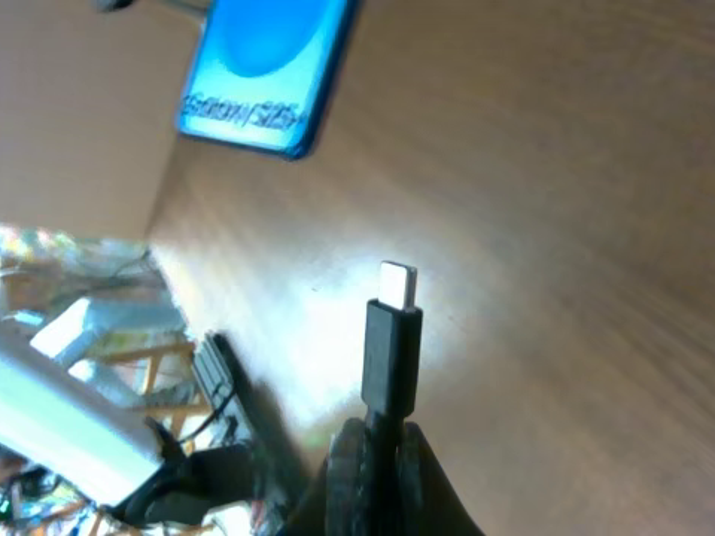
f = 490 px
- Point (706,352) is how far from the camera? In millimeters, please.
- Around 251 mm.
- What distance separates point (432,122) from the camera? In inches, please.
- Point (432,122) sits about 16.4 in away.
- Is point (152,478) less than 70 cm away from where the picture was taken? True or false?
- True.
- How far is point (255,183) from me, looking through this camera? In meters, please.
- That's 0.637 m.
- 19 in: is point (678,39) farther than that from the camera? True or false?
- False.
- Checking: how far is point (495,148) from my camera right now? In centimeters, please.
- Somewhere near 36.6 cm.
